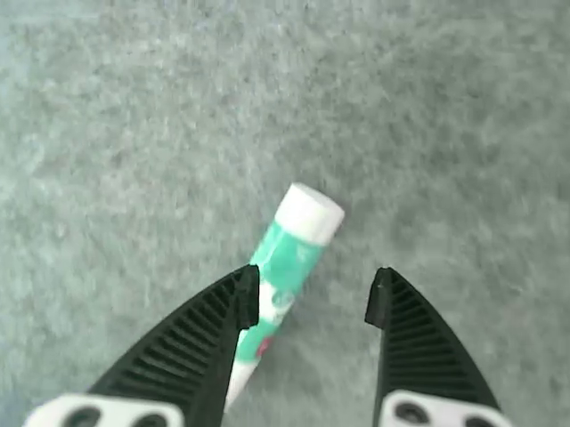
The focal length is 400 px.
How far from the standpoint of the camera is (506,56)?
12.7 cm

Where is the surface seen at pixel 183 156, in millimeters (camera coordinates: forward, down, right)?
(145, -21, -40)

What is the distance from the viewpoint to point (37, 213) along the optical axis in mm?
155

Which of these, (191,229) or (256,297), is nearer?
(256,297)

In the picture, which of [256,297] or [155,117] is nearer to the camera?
[256,297]

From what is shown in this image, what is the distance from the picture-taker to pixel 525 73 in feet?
0.418

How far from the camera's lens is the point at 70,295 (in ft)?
0.524

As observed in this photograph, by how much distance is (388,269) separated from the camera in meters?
0.126

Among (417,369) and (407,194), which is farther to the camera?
(407,194)

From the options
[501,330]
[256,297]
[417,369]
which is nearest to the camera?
[417,369]

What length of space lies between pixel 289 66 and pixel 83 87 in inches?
2.93

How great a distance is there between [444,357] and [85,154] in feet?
0.446

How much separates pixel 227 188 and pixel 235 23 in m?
0.055

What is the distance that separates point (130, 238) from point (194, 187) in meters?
0.033

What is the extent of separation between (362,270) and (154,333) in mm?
77

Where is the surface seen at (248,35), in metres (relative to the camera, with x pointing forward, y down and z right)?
(0.135, -0.060, -0.015)

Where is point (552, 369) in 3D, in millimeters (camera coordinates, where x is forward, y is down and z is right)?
(143, 56, 93)

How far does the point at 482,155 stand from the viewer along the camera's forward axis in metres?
0.133

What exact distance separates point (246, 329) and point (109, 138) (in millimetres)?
87

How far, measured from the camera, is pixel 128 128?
145mm

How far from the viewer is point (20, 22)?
14.3 centimetres

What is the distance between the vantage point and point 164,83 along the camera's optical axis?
0.141 meters

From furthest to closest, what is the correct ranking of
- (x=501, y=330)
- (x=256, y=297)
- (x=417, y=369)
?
(x=501, y=330) > (x=256, y=297) > (x=417, y=369)
